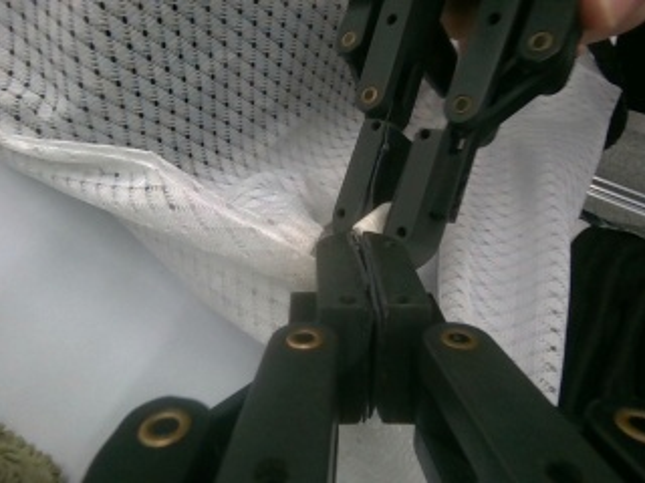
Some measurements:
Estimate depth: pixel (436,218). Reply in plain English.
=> Its depth is about 12.1 centimetres.
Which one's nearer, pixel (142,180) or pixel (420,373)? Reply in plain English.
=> That would be pixel (420,373).
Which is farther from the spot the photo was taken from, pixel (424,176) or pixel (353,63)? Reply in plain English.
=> The more distant is pixel (353,63).
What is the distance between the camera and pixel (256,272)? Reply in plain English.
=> Approximately 12.3 centimetres.
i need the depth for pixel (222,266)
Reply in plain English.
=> Maybe 13.0 centimetres.
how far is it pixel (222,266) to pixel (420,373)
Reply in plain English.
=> About 7.4 centimetres apart.
